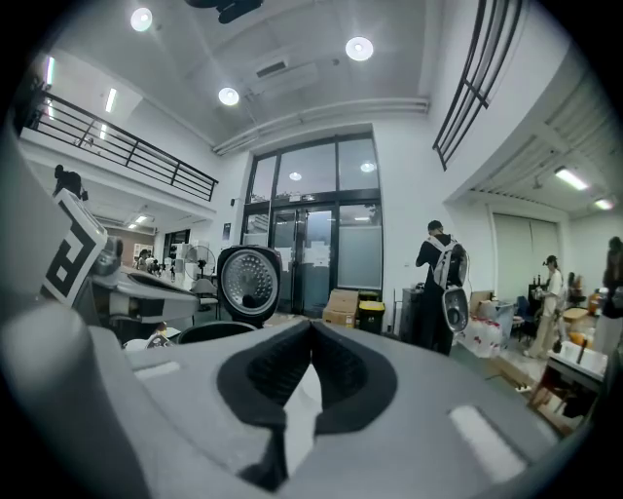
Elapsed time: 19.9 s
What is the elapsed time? The elapsed time is 19.9 s.
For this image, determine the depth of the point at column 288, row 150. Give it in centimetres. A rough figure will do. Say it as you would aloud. three hundred sixty-three centimetres
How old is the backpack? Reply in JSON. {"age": null, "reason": "The photo can't show how old the backpack is."}
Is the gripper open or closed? It looks closed at the tips.
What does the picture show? A fisheye view from a gripper shows a high-ceilinged indoor workspace with glass doors, upper railings, cardboard boxes, and people standing on the right.
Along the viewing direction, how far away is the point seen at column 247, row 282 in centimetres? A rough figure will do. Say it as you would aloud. forty-nine centimetres
